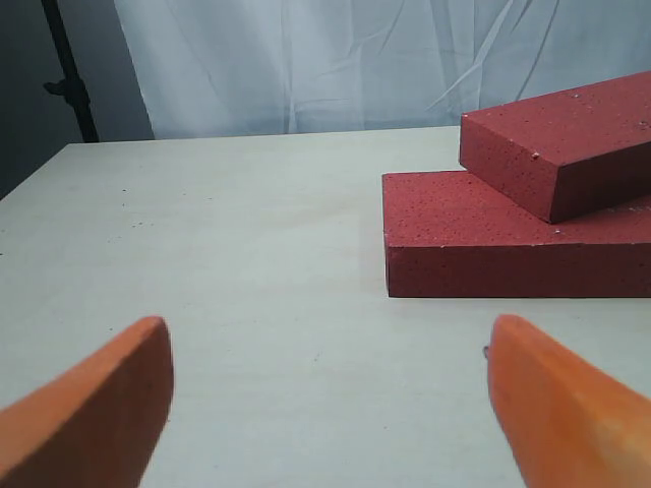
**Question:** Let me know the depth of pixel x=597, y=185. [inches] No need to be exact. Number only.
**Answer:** 15

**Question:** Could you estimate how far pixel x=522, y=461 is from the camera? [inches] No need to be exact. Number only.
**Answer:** 4

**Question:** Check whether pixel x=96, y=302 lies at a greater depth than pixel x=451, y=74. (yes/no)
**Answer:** No

